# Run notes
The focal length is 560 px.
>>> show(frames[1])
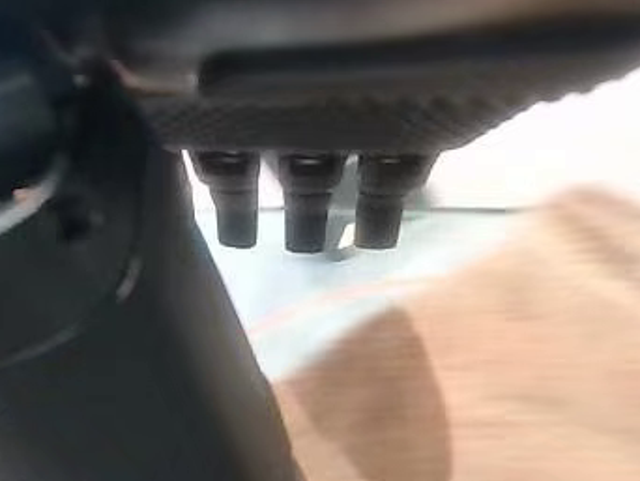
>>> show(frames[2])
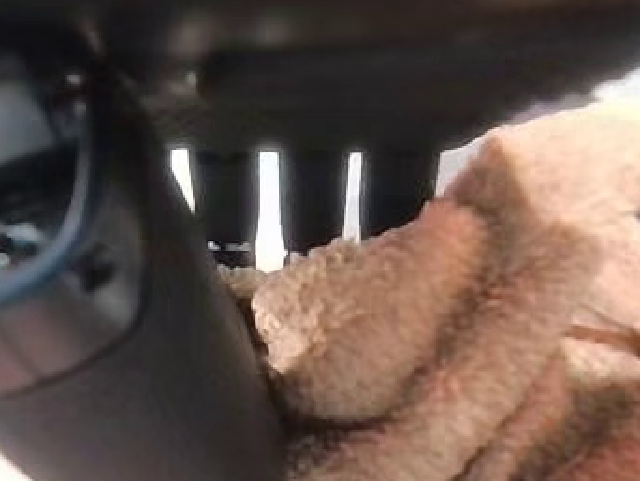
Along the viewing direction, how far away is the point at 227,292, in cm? 7.2 cm.
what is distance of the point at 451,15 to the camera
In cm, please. 5.5 cm.
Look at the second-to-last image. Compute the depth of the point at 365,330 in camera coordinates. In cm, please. 19.3 cm.
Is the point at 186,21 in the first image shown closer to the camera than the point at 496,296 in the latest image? Yes.
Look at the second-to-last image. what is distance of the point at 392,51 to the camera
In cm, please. 5.2 cm.
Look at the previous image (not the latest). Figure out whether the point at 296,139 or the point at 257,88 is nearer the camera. The point at 257,88.
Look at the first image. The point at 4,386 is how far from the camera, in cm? 4.9 cm.
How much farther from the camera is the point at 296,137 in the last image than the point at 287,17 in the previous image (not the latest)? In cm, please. 2.6 cm.
